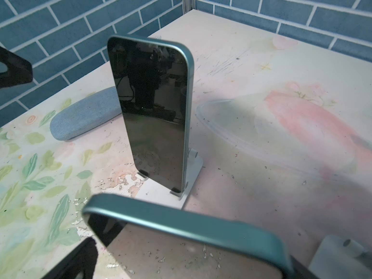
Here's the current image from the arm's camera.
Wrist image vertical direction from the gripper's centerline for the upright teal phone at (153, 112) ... Up.
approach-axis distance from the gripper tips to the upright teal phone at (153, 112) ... 67 mm.
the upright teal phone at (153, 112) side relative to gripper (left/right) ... Left.
